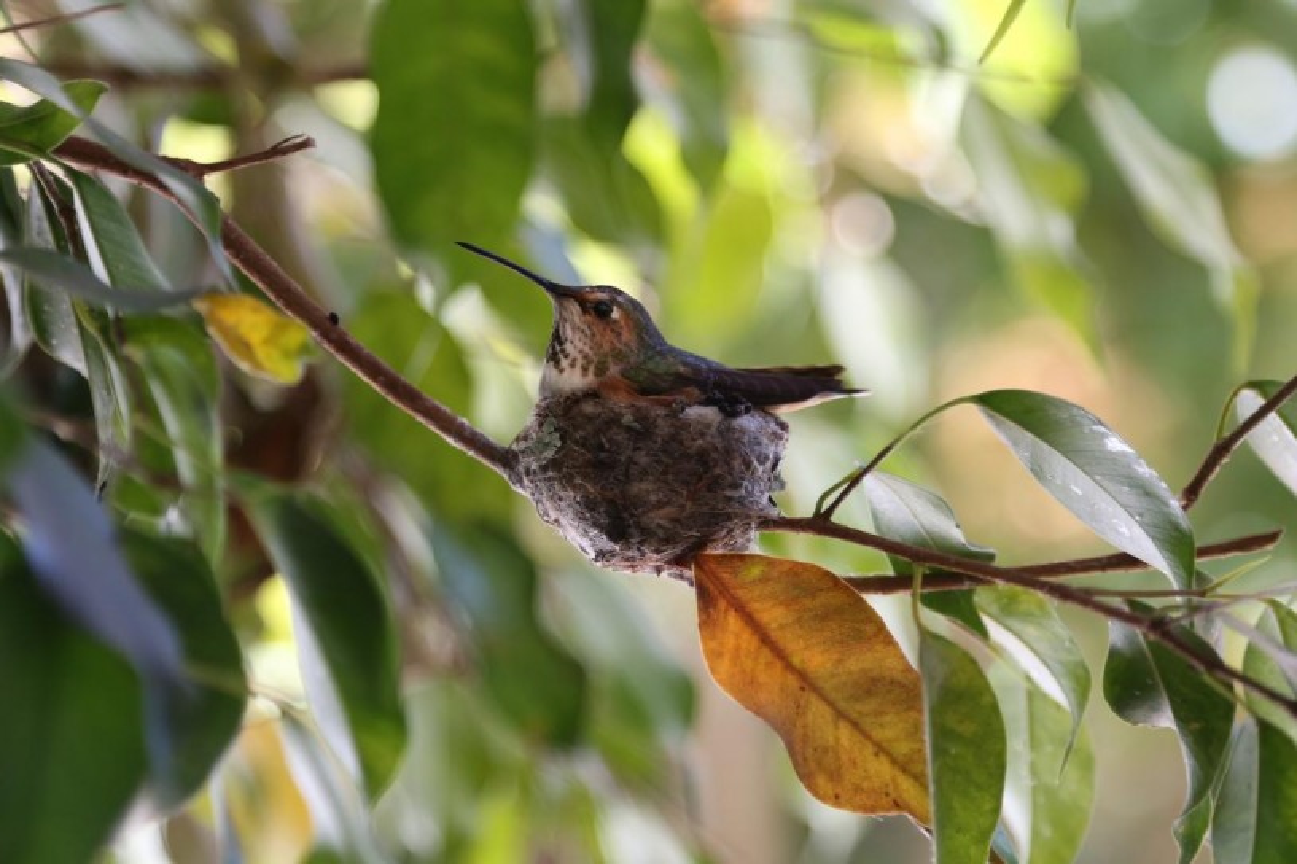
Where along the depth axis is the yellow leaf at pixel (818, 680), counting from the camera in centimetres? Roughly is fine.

34 centimetres

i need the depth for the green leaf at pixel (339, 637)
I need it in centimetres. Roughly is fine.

39 centimetres

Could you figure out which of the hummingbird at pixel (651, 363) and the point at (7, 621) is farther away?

the hummingbird at pixel (651, 363)

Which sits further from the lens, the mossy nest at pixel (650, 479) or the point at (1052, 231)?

the point at (1052, 231)

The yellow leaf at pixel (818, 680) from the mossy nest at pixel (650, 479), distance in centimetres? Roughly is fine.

6 centimetres

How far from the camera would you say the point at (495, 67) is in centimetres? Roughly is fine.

46 centimetres

